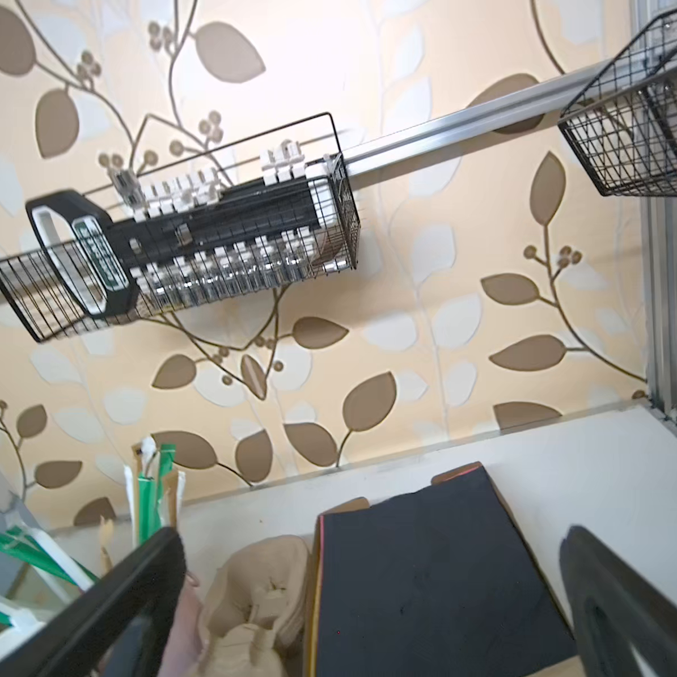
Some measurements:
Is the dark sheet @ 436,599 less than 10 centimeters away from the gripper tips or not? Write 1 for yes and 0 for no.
0
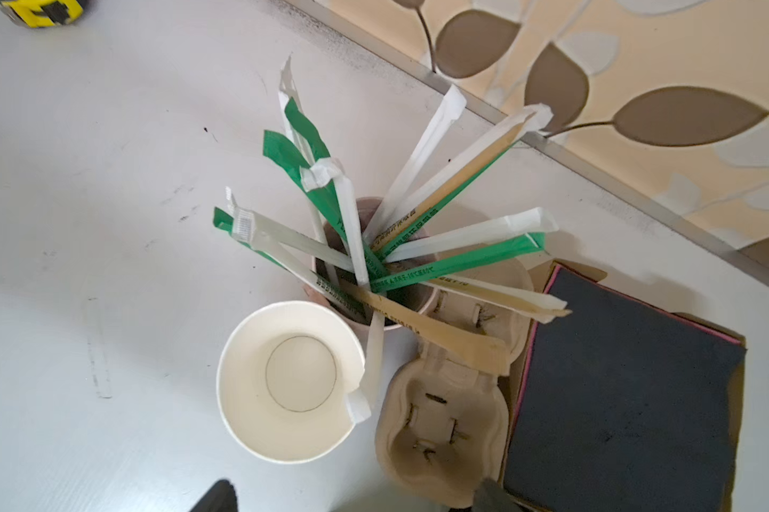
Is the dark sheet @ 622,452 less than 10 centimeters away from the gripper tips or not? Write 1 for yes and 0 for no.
0
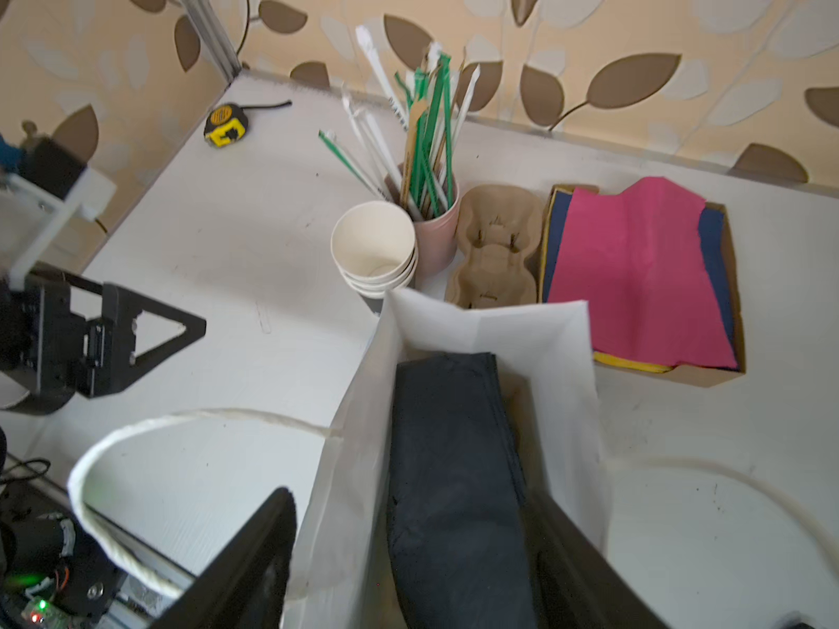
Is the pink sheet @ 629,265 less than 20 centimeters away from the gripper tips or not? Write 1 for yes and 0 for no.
0
